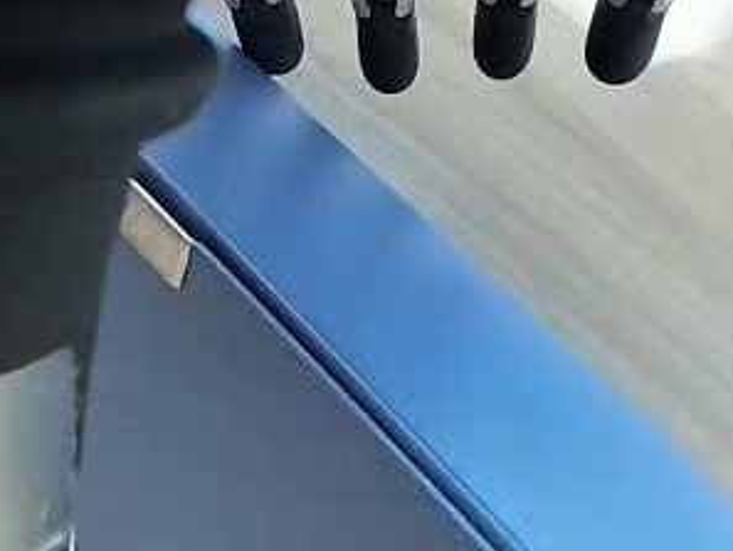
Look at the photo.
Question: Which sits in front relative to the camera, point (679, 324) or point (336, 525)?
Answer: Point (336, 525)

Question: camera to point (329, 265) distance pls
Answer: Roughly 14.1 cm

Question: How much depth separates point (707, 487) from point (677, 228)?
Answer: Roughly 8.7 cm

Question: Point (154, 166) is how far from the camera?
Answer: Roughly 12.8 cm

